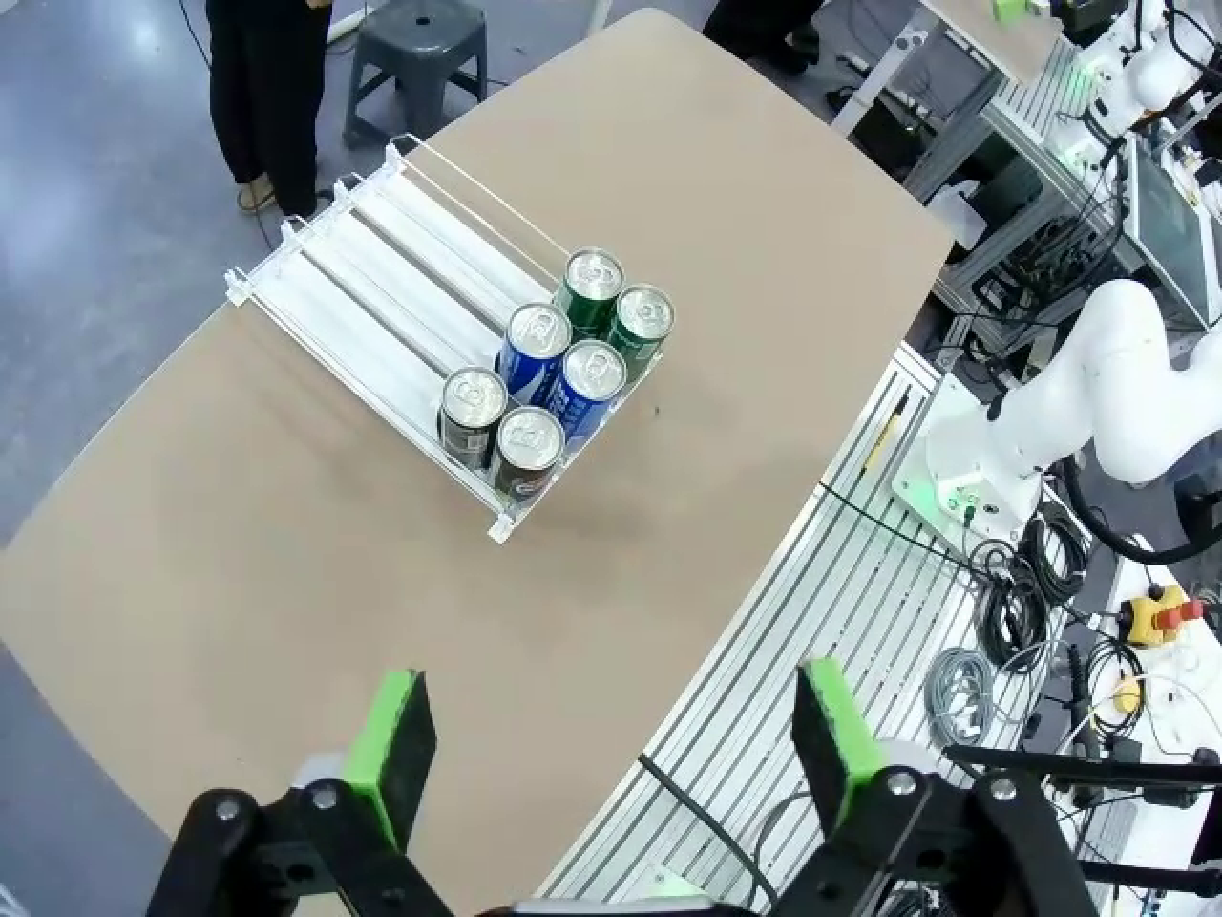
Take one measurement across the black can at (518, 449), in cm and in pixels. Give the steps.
Actual span ≈ 4.8 cm
Endpoints: (497, 439), (553, 467)
Span in pixels = √((553 − 497)² + (467 − 439)²) = 63 px
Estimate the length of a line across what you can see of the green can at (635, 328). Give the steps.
Actual span ≈ 4.7 cm
Endpoints: (615, 316), (662, 345)
Span in pixels = √((662 − 615)² + (345 − 316)²) = 55 px
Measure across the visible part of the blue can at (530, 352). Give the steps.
Actual span ≈ 4.7 cm
Endpoints: (505, 342), (560, 364)
Span in pixels = √((560 − 505)² + (364 − 342)²) = 59 px
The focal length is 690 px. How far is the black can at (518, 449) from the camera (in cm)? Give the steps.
Distance from the camera = focal length × actual span / span in pixels = 690 × 4.8 / 63 = 52.6 cm
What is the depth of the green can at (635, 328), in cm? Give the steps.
Distance from the camera = focal length × actual span / span in pixels = 690 × 4.7 / 55 = 59.0 cm
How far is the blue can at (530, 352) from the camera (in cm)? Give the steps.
Distance from the camera = focal length × actual span / span in pixels = 690 × 4.7 / 59 = 55.0 cm
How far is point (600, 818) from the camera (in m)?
0.68
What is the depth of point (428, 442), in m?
0.62
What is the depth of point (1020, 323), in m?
1.84
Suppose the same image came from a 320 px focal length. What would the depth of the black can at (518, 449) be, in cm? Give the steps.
Distance from the camera = focal length × actual span / span in pixels = 320 × 4.8 / 63 = 24.4 cm
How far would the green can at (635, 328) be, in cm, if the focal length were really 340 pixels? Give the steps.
Distance from the camera = focal length × actual span / span in pixels = 340 × 4.7 / 55 = 29.1 cm
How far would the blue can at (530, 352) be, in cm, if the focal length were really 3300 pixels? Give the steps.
Distance from the camera = focal length × actual span / span in pixels = 3300 × 4.7 / 59 = 262.9 cm
